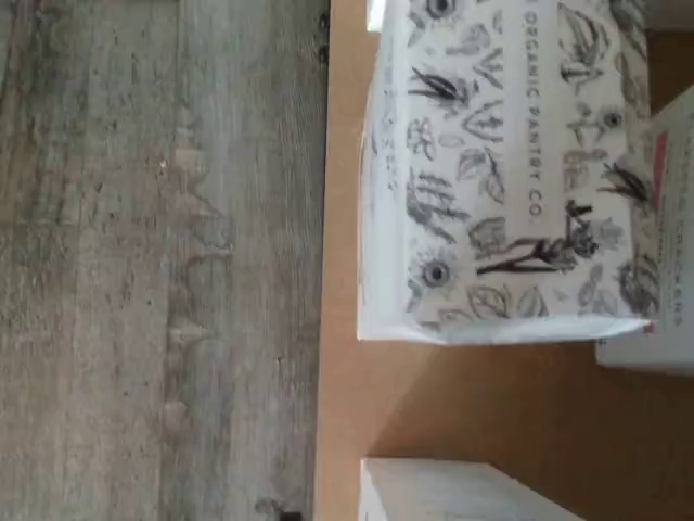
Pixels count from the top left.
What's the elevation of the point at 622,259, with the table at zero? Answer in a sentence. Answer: Its height is 7.4 inches.
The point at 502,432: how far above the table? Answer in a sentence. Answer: It's 0.0 inches up.
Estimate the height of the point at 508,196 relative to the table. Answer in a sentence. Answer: It's 7.3 inches up.
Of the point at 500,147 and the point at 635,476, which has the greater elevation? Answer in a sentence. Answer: It's the point at 500,147.
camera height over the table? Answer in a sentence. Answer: The camera is at 13.5 inches.
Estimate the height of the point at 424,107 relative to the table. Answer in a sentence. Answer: It's 7.2 inches up.
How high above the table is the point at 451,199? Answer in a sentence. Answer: It's 7.2 inches up.
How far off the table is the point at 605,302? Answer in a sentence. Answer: It's 7.4 inches up.
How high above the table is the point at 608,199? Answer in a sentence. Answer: Its height is 7.4 inches.
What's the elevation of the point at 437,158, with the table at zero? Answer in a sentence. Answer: It's 7.2 inches up.
